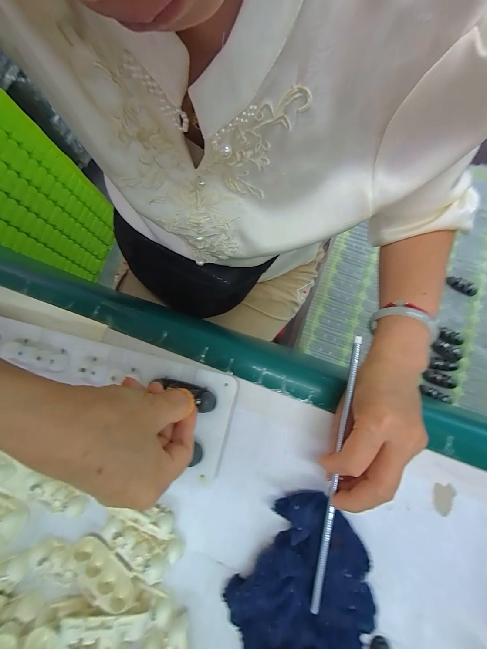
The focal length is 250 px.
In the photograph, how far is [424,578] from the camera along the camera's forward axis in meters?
0.219

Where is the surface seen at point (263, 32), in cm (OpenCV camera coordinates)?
(1.1, -15.6, 13.1)

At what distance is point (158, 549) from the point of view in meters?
0.209

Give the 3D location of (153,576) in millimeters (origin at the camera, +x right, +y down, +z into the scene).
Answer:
(-72, 201, 196)

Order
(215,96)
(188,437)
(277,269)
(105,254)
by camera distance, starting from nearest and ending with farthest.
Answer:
(215,96)
(188,437)
(277,269)
(105,254)

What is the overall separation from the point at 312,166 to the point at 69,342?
28.5 cm

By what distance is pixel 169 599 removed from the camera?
0.213 m

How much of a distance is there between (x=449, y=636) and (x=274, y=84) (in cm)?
45.5

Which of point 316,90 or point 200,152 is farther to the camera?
point 200,152

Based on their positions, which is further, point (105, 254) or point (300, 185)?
point (105, 254)

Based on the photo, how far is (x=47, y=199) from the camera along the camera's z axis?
2.855 feet

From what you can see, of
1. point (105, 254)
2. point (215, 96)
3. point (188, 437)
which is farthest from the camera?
point (105, 254)

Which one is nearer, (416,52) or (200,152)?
(416,52)

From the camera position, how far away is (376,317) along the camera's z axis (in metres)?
0.270

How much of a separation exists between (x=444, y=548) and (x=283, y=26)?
40.7 cm

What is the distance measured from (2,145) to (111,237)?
0.485m

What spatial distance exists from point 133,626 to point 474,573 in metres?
0.289

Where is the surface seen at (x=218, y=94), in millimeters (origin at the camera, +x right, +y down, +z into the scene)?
(-15, -138, 148)

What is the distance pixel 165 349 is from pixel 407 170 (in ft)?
0.920

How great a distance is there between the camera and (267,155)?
20.6 centimetres

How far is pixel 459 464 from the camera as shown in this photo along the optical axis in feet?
0.762

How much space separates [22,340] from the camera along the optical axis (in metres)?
0.246

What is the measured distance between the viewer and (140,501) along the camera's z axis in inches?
5.52
